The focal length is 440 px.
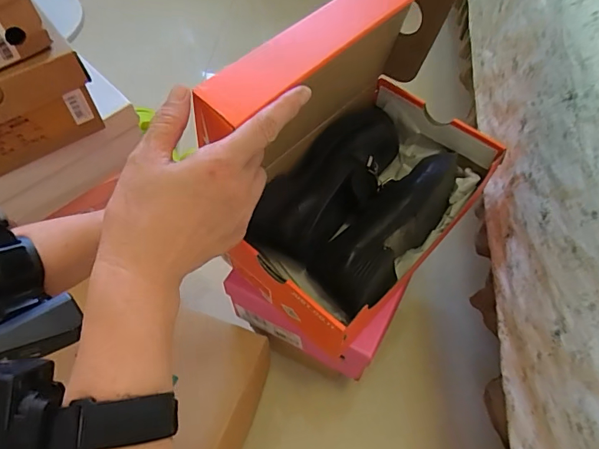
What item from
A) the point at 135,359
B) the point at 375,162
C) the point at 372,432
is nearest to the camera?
the point at 135,359

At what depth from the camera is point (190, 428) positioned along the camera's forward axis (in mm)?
521

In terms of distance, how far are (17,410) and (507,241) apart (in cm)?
47.4

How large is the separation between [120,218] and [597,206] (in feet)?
1.159

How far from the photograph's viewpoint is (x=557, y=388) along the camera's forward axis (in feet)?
1.176

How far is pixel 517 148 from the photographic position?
0.507 metres

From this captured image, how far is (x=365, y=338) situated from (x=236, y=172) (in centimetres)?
29.2

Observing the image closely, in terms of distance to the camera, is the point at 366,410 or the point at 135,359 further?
the point at 366,410

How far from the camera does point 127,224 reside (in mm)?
248

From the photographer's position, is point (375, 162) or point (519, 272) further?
point (375, 162)

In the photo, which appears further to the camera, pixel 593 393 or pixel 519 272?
pixel 519 272

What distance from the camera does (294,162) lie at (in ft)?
1.676

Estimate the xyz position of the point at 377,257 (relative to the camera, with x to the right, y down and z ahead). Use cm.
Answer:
(8.1, 3.4, 45.9)

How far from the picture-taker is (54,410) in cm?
22.4

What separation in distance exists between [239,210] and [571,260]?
0.931ft

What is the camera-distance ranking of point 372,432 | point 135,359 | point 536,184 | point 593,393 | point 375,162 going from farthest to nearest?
point 372,432 > point 375,162 > point 536,184 > point 593,393 > point 135,359

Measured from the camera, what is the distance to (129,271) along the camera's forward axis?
0.241 metres

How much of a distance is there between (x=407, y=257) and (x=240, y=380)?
25.7 cm

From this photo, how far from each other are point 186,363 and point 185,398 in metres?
0.041

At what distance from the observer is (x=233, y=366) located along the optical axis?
554mm

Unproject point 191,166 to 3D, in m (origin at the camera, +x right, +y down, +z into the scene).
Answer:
(-0.064, -0.035, 0.260)

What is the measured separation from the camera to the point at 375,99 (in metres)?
0.593

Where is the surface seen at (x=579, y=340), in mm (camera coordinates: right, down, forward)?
(218, 90, 340)
